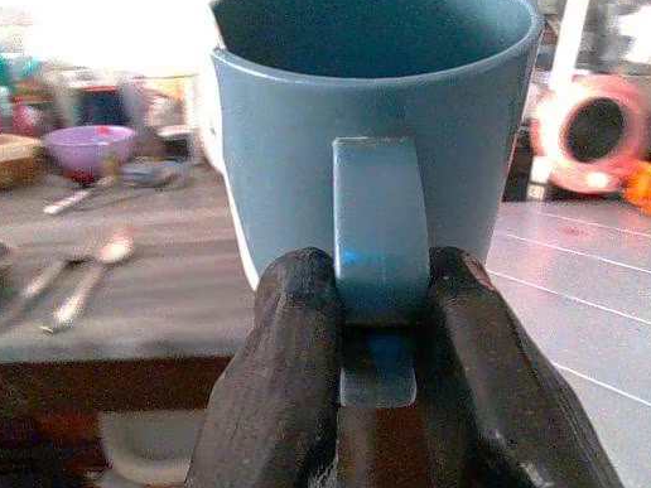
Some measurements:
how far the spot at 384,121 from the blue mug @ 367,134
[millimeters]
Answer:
4 mm
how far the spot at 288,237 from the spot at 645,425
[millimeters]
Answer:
273 mm
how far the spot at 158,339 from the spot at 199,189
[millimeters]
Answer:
431 mm
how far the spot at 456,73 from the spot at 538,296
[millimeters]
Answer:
399 mm
